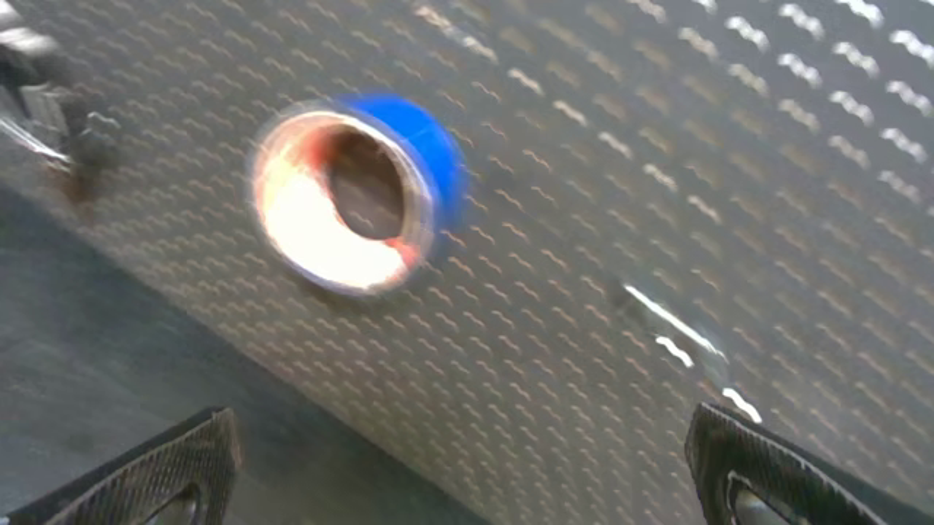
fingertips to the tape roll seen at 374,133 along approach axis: 134 millimeters
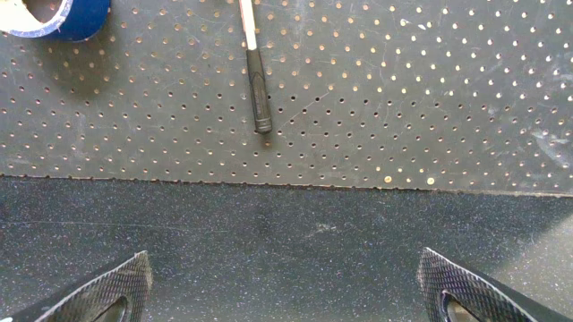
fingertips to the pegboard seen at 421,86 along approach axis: 233 millimeters
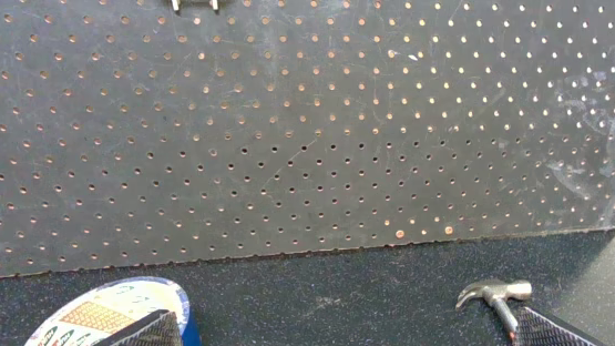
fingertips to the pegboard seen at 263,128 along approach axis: 226 millimeters
